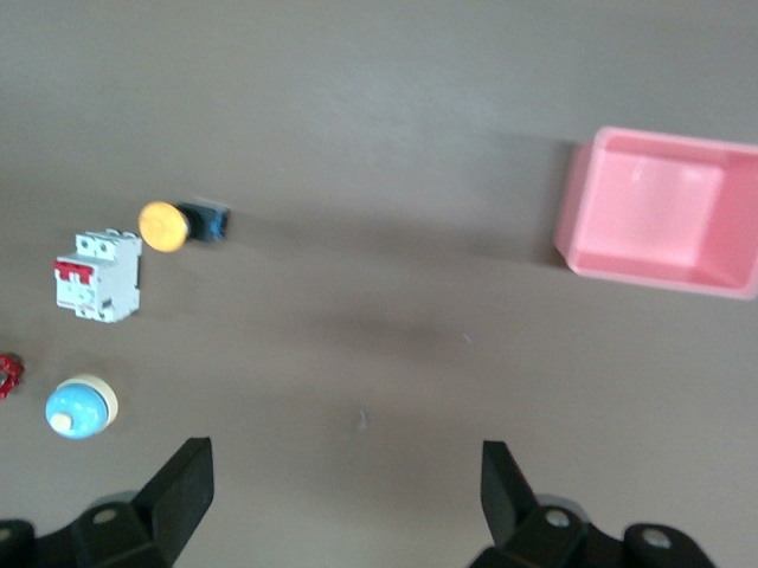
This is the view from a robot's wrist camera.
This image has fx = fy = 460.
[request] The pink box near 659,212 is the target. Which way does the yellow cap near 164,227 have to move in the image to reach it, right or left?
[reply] right
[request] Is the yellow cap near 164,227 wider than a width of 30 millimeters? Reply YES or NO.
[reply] YES
